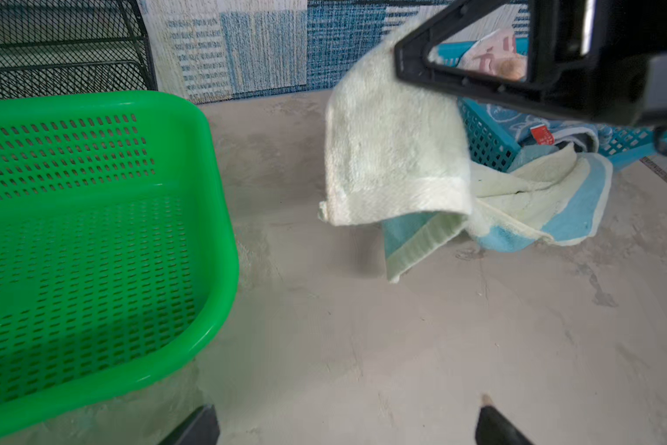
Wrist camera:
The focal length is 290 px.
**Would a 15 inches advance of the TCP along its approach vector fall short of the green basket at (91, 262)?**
nope

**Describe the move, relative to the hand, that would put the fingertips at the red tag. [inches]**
right by 9.2 inches, up by 0.8 inches and forward by 11.2 inches

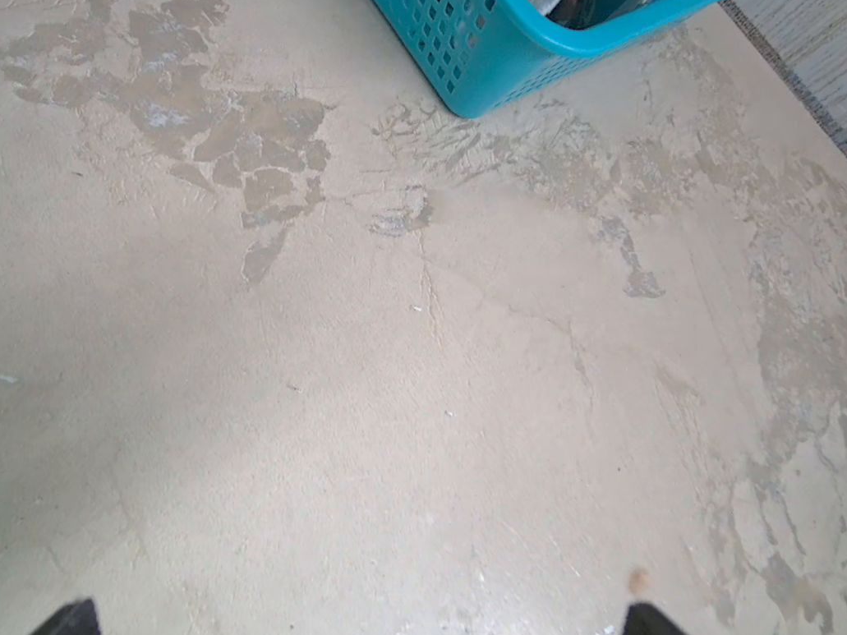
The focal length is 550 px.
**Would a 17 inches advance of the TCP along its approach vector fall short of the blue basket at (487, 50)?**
nope

